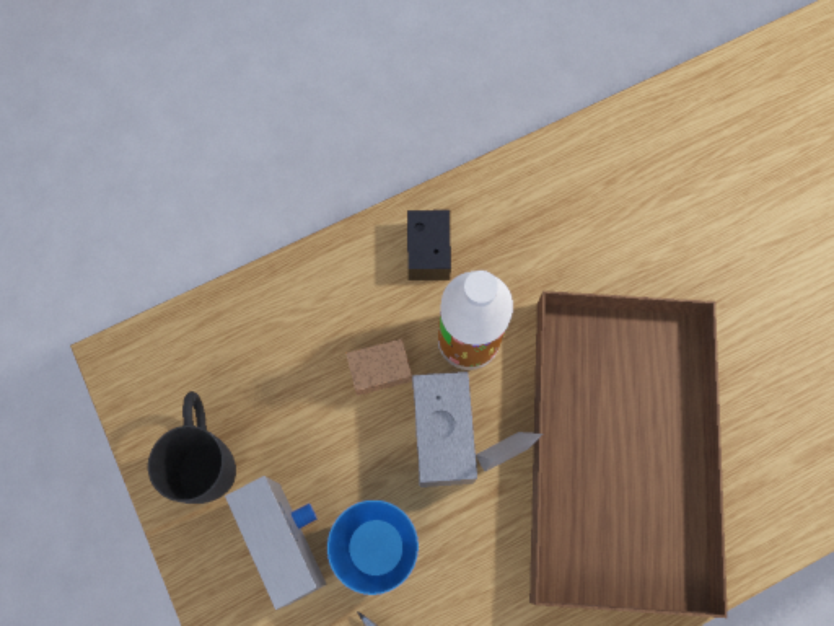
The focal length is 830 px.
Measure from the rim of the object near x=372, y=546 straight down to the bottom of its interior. 6.3 cm
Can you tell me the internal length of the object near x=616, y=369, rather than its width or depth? 31.5 cm
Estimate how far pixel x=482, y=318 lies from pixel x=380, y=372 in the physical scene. 16.2 cm
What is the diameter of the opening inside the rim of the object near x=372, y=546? 8.4 cm
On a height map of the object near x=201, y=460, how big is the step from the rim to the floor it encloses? 8.4 cm
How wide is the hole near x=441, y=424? 2.8 cm
